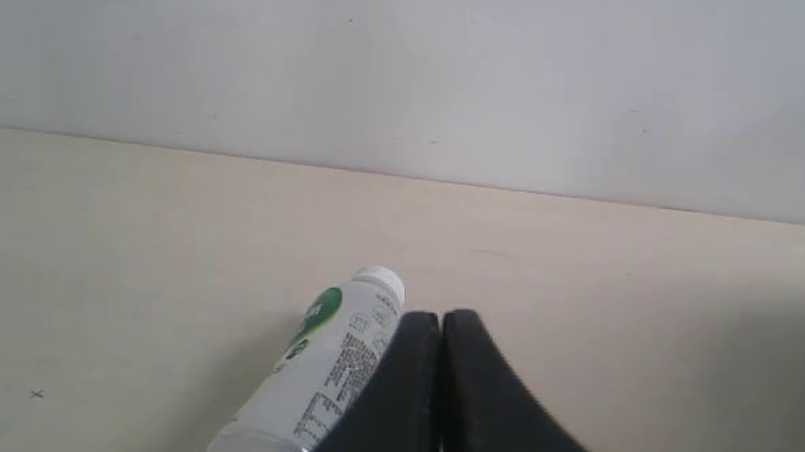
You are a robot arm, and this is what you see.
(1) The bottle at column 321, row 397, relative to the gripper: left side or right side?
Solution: left
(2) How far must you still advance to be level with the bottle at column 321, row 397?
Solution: 166mm
